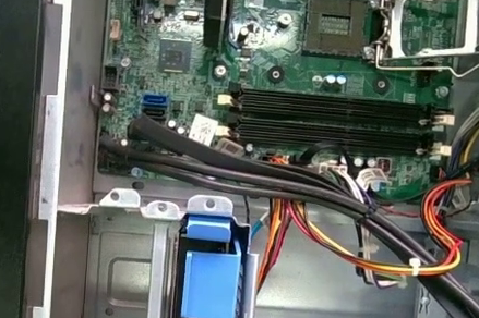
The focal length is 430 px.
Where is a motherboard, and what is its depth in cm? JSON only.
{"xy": [244, 52], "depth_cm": 30.2}
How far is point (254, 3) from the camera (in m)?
0.303
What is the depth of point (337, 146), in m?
0.289
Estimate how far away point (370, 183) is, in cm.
29.9
